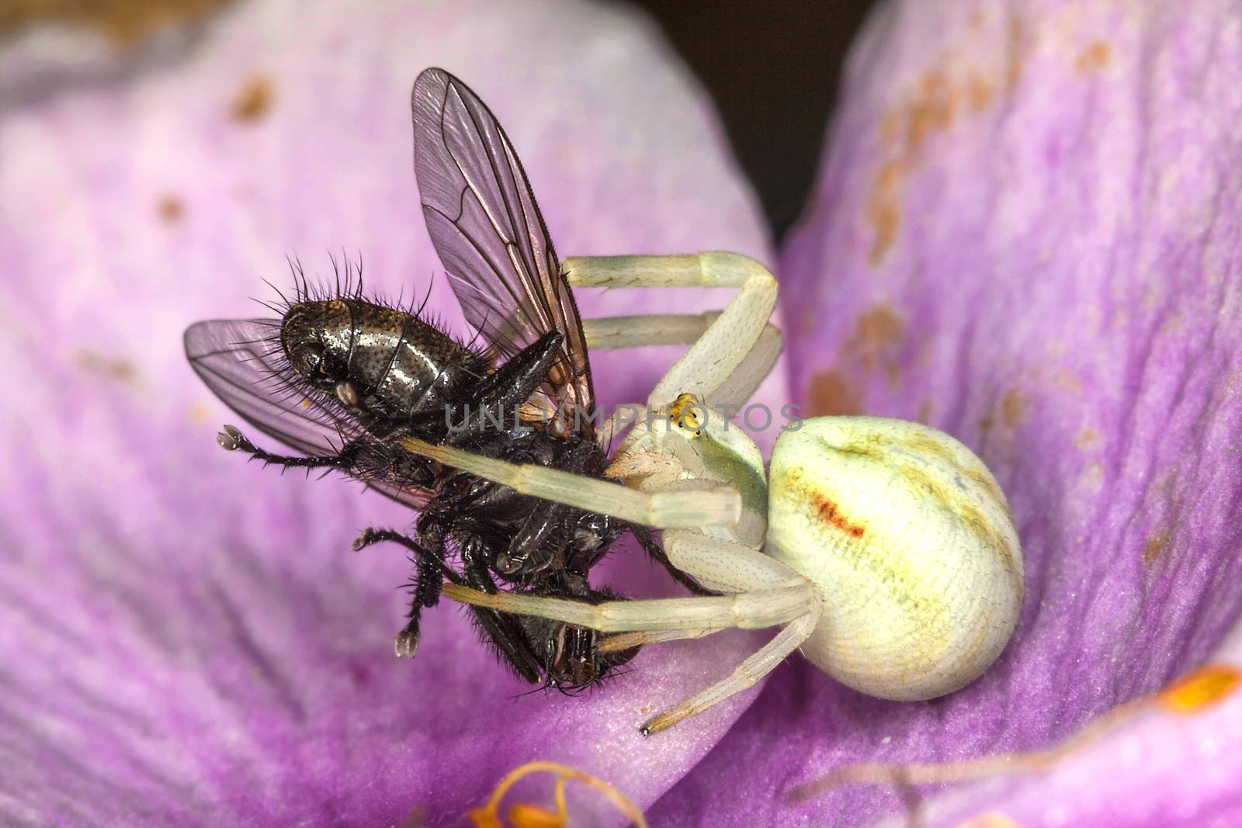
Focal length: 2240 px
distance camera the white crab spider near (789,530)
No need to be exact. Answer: Its depth is about 5 centimeters.
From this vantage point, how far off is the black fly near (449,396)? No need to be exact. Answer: Roughly 5 centimeters from the viewpoint.
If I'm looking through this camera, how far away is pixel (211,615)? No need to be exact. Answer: Close to 5 centimeters.
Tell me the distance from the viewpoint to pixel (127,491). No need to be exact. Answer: The camera is 6 centimeters from pixel (127,491).
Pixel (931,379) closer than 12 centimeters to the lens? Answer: Yes.
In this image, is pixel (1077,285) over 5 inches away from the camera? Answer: No.
